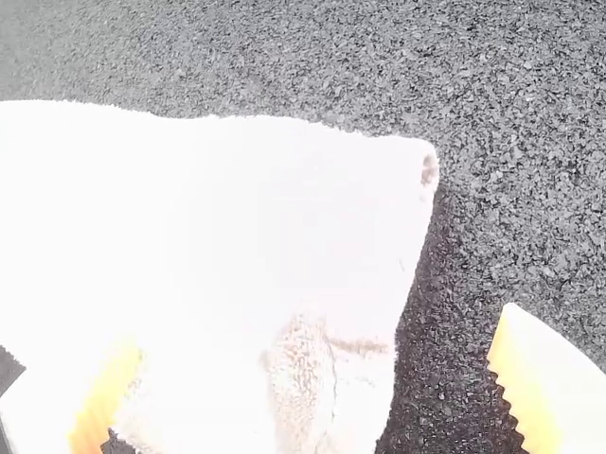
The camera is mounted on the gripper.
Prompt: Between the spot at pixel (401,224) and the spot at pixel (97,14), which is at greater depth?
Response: The spot at pixel (97,14)

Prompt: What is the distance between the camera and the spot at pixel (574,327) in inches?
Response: Around 4.1 inches

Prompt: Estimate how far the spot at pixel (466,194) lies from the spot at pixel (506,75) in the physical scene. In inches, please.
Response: Around 1.4 inches

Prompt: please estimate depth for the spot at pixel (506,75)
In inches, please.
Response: Around 4.9 inches

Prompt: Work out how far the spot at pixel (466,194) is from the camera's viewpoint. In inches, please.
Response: Around 4.8 inches

